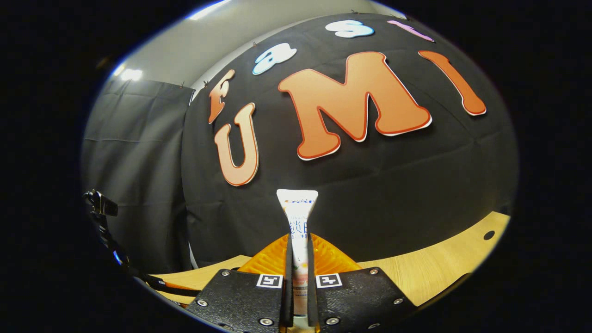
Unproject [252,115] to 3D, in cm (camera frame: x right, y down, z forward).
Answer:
(-14.9, -27.3, 50.5)

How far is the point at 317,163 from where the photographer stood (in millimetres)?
408

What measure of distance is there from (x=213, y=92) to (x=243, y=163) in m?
0.57

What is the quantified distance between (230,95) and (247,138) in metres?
0.31

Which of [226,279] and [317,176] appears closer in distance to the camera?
[226,279]

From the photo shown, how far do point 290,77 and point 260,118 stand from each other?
0.20 m

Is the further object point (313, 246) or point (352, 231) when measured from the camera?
point (352, 231)

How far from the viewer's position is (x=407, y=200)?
1.002ft

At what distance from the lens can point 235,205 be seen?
23.21 inches

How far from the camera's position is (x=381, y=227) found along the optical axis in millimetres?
344

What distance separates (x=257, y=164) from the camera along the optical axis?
512 mm

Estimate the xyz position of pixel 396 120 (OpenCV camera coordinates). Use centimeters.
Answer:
(25.2, -16.7, 28.5)

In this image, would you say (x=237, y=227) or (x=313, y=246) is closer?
(x=313, y=246)

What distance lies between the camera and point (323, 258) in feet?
0.32

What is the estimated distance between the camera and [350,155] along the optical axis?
363 millimetres

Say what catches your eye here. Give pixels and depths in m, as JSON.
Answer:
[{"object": "toothpaste", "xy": [297, 222], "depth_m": 0.144}]

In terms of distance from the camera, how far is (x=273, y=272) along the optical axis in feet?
0.27

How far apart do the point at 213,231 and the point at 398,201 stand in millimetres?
814
